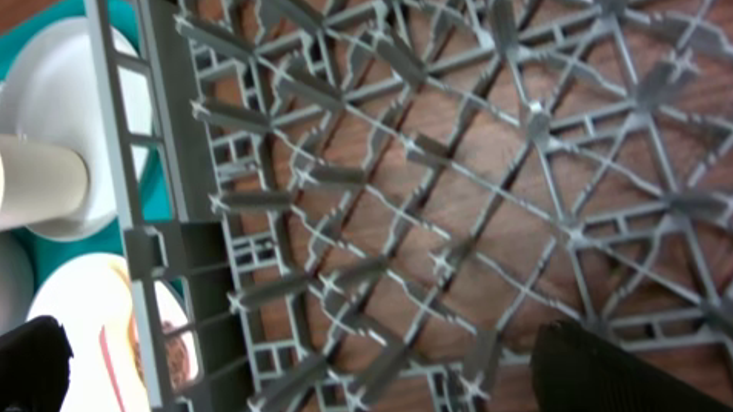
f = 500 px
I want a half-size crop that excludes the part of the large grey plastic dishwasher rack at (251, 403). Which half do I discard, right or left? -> Left
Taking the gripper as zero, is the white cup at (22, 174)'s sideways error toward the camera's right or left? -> Left
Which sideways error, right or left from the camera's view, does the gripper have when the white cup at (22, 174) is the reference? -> Right
